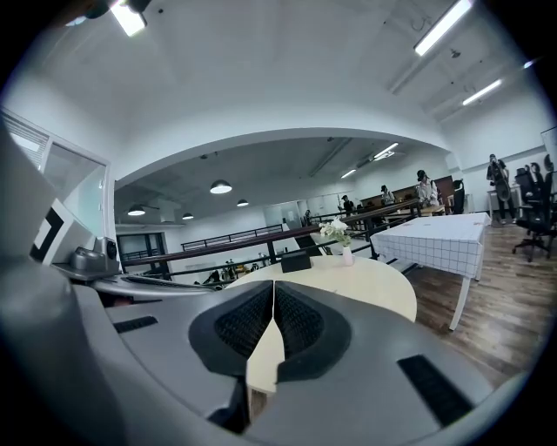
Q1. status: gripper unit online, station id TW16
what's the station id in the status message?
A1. TW16

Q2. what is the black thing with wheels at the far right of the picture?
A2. it's an office chair.

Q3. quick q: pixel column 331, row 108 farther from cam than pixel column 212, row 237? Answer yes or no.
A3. No.

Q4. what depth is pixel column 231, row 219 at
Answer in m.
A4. 5.17 metres.

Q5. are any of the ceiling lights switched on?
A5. yes, several of the ceiling lights are on.

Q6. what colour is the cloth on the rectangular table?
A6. white with a dark grid

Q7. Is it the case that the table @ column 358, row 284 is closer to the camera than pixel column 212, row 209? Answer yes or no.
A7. Yes.

